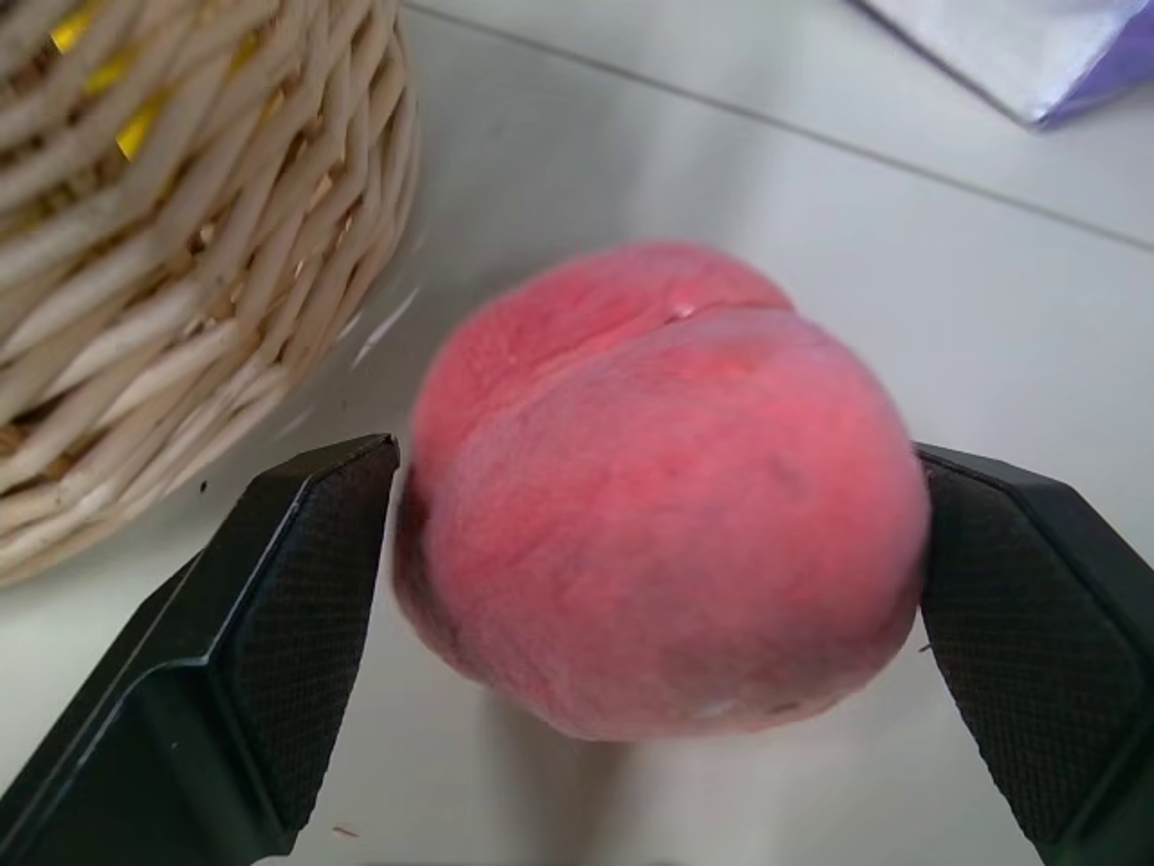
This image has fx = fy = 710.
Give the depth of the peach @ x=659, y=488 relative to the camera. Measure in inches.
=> 2.8
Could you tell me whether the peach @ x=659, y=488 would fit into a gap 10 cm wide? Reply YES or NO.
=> YES
